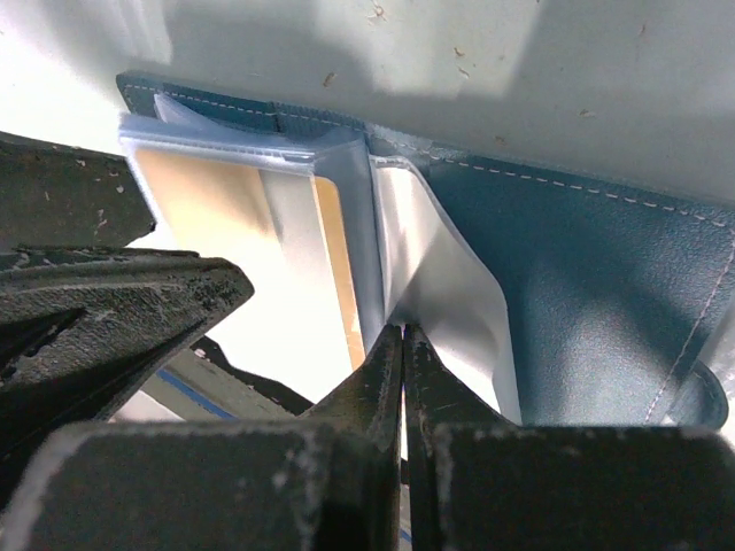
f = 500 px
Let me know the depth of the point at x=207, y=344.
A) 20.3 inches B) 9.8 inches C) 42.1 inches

B)

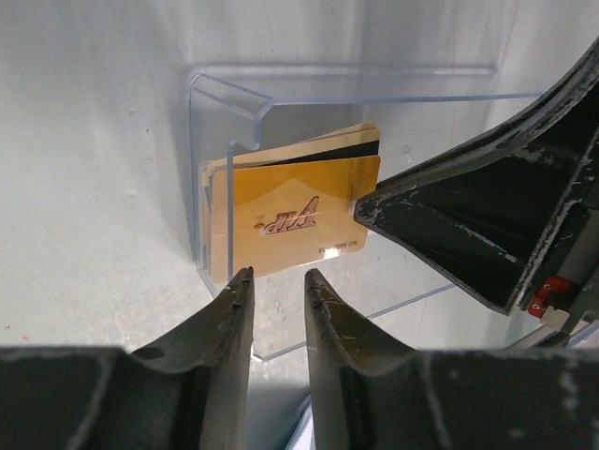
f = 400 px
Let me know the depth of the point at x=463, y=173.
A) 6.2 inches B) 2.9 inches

A)

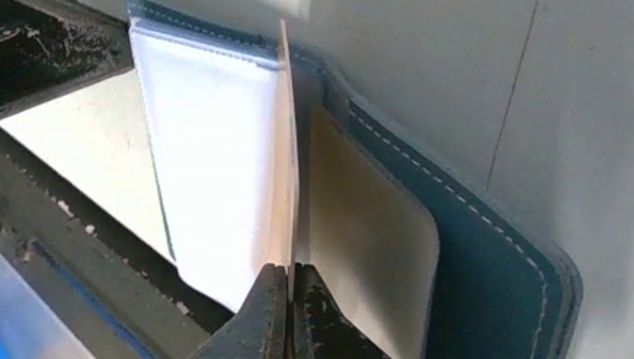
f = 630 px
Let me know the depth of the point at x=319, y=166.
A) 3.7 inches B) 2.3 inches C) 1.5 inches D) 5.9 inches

D)

